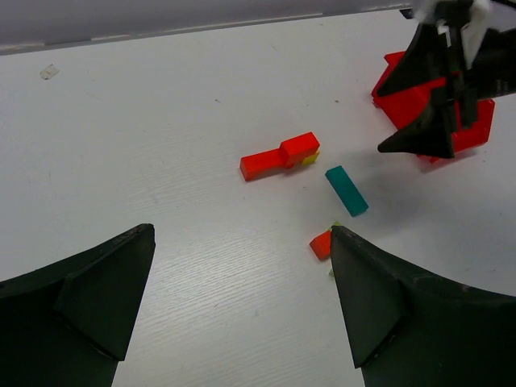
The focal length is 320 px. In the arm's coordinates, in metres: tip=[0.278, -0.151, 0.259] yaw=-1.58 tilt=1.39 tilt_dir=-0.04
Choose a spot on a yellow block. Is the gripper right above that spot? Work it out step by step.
Yellow block: pixel (310, 159)
Going straight down, the gripper lands at: (212, 313)
Offset right in the picture ≈ 0.130 m
Offset up in the picture ≈ 0.215 m
Picture right, in the arm's axes = (cos(yaw), sin(yaw)) = (cos(-1.58), sin(-1.58)) = (-0.009, -1.000)
Picture up, in the arm's axes = (-sin(yaw), cos(yaw)) = (1.000, -0.009)
Move = offset right * picture right + offset up * picture up = 0.130 * (-0.009, -1.000) + 0.215 * (1.000, -0.009) = (0.214, -0.132) m
Goal = tip + move = (0.278, -0.151) + (0.214, -0.132) = (0.492, -0.283) m
Distance to move = sqrt(0.214^2 + (-0.132)^2) = 0.251 m
Lined up (within 0.02 m)? 0.251 >= 0.02, so no
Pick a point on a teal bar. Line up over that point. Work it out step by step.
Teal bar: pixel (337, 176)
Going straight down, the gripper lands at: (212, 313)
Offset right in the picture ≈ 0.169 m
Offset up in the picture ≈ 0.190 m
Picture right, in the arm's axes = (cos(yaw), sin(yaw)) = (cos(-1.58), sin(-1.58)) = (-0.009, -1.000)
Picture up, in the arm's axes = (-sin(yaw), cos(yaw)) = (1.000, -0.009)
Move = offset right * picture right + offset up * picture up = 0.169 * (-0.009, -1.000) + 0.190 * (1.000, -0.009) = (0.188, -0.171) m
Goal = tip + move = (0.278, -0.151) + (0.188, -0.171) = (0.466, -0.322) m
Distance to move = sqrt(0.188^2 + (-0.171)^2) = 0.254 m
Lined up already (within 0.02 m)? 0.254 >= 0.02, so no
